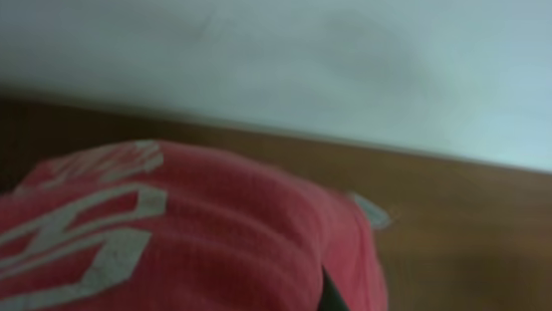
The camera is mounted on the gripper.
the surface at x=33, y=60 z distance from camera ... 302 mm.
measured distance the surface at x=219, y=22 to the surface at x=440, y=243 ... 381 mm.
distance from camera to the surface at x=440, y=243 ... 419 mm.
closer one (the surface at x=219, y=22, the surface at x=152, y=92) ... The surface at x=219, y=22.
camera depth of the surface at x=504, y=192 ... 500 mm.
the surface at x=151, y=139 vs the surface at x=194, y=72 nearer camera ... The surface at x=194, y=72.
